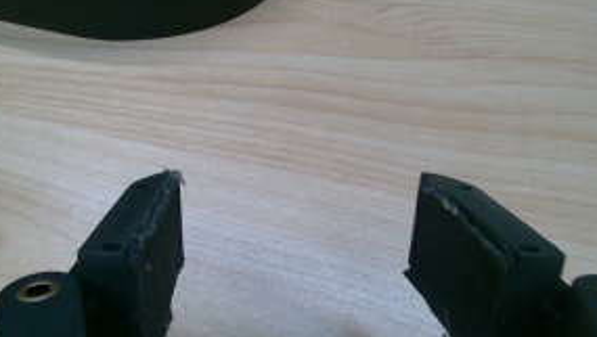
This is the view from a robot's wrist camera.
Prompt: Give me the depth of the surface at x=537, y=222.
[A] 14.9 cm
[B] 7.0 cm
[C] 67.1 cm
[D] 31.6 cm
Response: [A] 14.9 cm

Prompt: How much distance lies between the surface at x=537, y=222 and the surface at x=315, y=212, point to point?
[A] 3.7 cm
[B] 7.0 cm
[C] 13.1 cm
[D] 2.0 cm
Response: [B] 7.0 cm

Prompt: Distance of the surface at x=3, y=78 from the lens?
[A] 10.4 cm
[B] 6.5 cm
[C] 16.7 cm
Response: [C] 16.7 cm

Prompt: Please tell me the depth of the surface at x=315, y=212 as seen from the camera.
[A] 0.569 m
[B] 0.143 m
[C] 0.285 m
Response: [B] 0.143 m

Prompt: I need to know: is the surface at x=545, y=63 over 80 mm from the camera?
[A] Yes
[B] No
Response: [A] Yes

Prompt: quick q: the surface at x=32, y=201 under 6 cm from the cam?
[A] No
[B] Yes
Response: [A] No

